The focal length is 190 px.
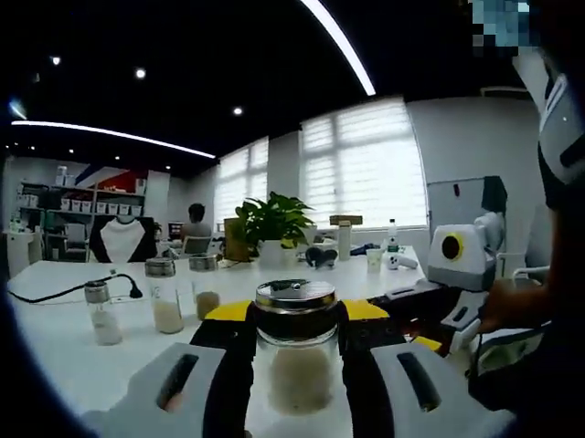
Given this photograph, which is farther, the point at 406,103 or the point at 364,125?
the point at 364,125

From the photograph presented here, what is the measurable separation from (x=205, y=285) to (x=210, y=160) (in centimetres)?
472.0

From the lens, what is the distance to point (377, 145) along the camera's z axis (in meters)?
2.153

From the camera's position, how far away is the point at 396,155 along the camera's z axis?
2013mm

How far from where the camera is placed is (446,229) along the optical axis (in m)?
0.154

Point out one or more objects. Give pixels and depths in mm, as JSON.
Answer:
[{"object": "seasoning bottle", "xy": [296, 351], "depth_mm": 81}]

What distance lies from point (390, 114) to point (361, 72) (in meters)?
0.757

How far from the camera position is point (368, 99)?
220.9 cm

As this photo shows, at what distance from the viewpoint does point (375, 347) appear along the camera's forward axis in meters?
0.054

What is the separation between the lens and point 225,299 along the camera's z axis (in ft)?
1.360

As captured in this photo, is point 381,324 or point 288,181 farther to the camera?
point 288,181

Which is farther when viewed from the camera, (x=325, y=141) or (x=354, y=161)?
(x=325, y=141)

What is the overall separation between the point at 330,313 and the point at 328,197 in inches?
97.58

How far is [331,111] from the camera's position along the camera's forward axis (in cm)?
254.4

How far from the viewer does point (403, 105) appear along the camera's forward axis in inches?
75.70

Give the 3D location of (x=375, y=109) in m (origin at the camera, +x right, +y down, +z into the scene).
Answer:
(1.041, -1.465, 2.168)

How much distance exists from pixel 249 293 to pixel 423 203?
2.049 m

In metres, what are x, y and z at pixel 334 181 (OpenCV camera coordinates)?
(0.467, -0.480, 2.480)
